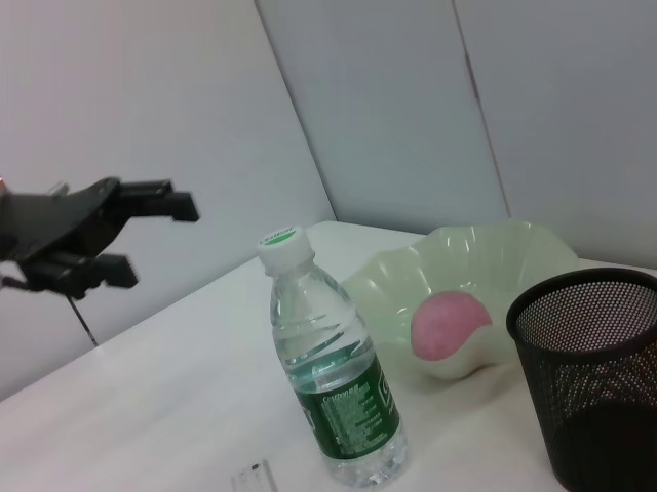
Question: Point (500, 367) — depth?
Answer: Approx. 19.1 inches.

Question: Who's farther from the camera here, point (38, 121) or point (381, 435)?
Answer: Point (38, 121).

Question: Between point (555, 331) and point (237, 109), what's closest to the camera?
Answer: Point (555, 331).

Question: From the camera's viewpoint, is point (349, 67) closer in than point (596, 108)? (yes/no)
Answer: No.

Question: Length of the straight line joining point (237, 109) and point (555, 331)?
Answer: Approx. 25.2 inches.

